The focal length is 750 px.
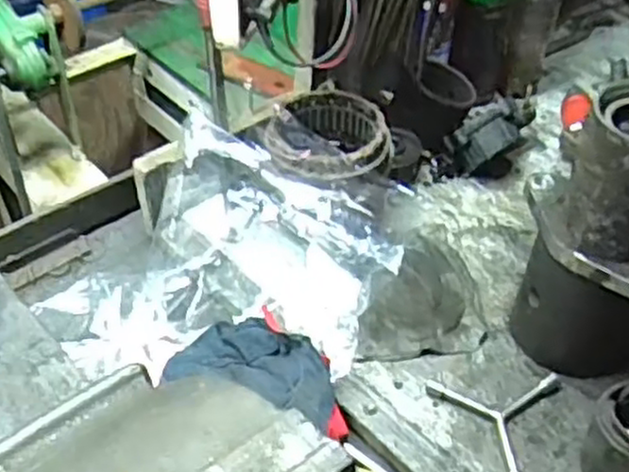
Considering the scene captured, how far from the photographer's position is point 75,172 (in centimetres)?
104.3

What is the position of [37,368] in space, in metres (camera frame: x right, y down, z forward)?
(-0.204, 0.098, 0.536)

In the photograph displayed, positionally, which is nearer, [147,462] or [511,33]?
[147,462]

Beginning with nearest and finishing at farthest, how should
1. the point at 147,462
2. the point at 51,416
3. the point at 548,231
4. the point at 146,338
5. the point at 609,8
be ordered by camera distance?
the point at 147,462
the point at 51,416
the point at 548,231
the point at 146,338
the point at 609,8

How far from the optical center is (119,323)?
741 millimetres

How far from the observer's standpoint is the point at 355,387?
26.70 inches

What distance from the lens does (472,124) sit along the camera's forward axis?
0.853 m

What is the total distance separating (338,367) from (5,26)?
22.96 inches

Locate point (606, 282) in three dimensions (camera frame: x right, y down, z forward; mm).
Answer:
(229, 38, 591)

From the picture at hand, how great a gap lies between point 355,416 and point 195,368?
156 millimetres

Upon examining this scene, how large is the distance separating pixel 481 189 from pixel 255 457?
59.4 centimetres

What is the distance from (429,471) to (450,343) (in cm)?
13.3

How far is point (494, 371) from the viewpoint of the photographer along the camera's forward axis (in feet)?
2.264

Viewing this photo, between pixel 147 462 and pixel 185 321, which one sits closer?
pixel 147 462

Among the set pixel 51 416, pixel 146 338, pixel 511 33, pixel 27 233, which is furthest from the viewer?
pixel 511 33

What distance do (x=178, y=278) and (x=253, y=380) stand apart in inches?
6.29

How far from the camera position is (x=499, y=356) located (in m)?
0.704

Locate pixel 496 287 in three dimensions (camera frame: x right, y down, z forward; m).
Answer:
(0.187, 0.055, 0.771)

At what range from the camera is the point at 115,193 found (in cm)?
84.6

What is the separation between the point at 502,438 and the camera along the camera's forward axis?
25.09 inches

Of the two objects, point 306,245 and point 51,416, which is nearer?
point 51,416

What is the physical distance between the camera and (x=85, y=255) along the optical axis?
838mm

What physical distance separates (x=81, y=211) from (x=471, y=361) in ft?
1.486
